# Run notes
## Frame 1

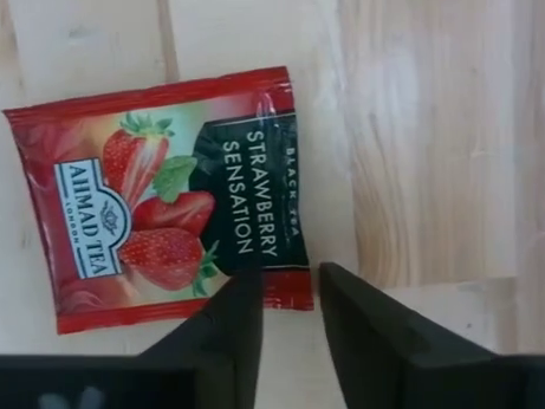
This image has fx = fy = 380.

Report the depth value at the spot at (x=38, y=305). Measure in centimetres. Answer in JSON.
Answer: {"result_cm": 9.4}
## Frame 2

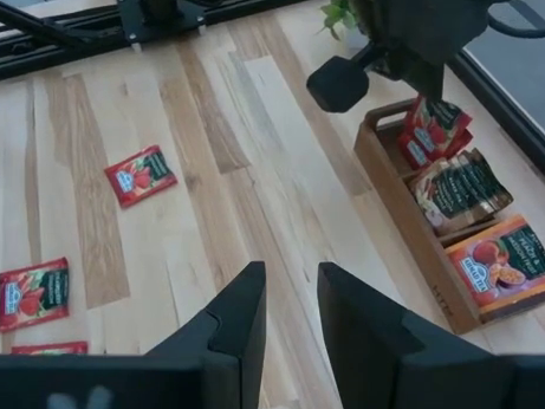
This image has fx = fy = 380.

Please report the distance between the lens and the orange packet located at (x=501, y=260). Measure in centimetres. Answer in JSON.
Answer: {"result_cm": 34.6}
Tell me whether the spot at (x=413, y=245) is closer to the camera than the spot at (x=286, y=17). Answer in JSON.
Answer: {"result": true}
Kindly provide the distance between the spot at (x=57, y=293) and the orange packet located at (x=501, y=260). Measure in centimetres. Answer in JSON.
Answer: {"result_cm": 43.3}
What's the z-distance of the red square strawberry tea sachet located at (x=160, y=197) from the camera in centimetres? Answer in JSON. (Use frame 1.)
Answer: {"result_cm": 8.5}
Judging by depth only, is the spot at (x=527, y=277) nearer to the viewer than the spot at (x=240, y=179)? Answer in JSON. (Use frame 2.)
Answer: {"result": true}
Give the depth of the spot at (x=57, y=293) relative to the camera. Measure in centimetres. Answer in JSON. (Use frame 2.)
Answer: {"result_cm": 39.1}
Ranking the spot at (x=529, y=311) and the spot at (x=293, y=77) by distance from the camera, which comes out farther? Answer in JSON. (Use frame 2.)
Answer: {"result": "spot at (x=293, y=77)"}
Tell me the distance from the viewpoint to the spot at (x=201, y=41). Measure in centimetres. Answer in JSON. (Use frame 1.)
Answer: {"result_cm": 8.7}
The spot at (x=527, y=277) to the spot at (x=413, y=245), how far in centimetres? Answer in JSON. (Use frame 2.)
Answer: {"result_cm": 10.1}
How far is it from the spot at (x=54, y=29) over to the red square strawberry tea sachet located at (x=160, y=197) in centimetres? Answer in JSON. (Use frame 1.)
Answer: {"result_cm": 4.7}
